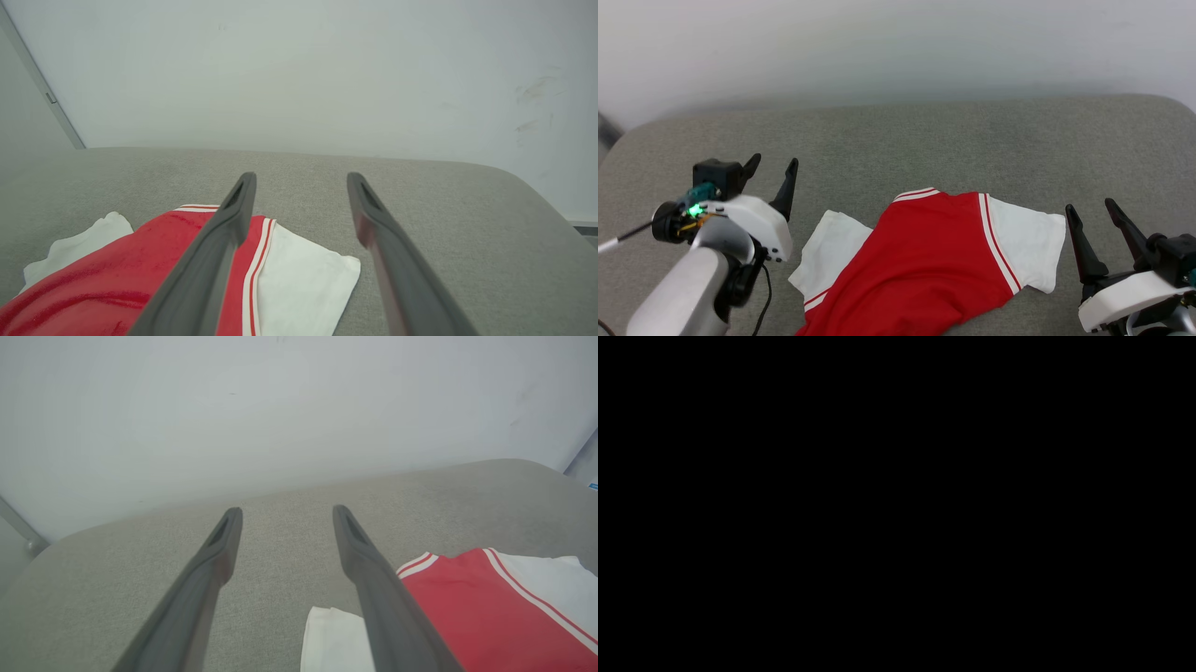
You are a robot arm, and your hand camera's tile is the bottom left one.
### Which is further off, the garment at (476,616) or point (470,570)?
Comparing the garment at (476,616) with point (470,570), the object at greater depth is point (470,570).

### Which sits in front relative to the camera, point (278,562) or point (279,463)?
Between point (278,562) and point (279,463), the one that comes first in depth is point (278,562).

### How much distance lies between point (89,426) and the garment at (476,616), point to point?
Measured point to point, point (89,426) and the garment at (476,616) are 27.0 in apart.

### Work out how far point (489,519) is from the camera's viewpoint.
Looking through the camera, point (489,519) is about 14.3 in away.

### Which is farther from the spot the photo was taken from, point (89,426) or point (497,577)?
Of point (89,426) and point (497,577), the more remote from the camera is point (89,426).

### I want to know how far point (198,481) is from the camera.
By my estimate, point (198,481) is 21.9 in from the camera.

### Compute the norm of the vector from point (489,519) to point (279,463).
Point (279,463) lies at a distance from point (489,519) of about 17.2 in.

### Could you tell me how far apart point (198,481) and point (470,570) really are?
From point (198,481) to point (470,570) it is 21.8 in.

